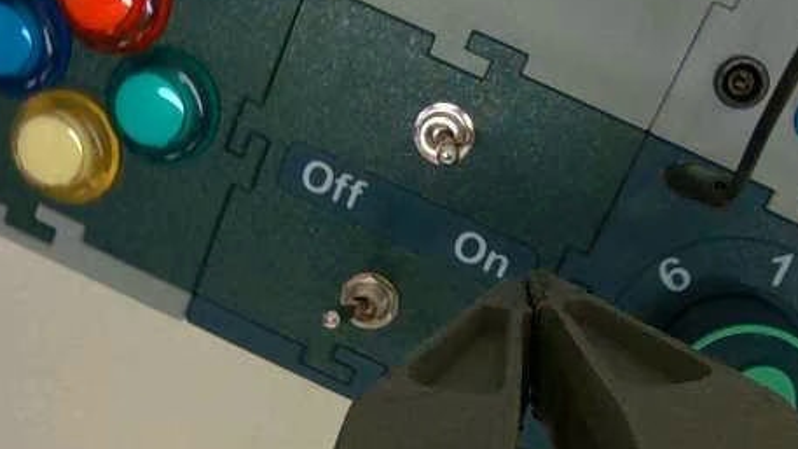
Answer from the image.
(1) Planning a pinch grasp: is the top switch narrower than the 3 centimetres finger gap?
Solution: Yes.
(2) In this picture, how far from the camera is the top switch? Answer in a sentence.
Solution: Looking through the camera, the top switch is about 20.4 centimetres away.
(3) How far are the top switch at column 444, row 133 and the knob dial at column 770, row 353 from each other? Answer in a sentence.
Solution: Going straight from the top switch to the knob dial covers 10.2 centimetres.
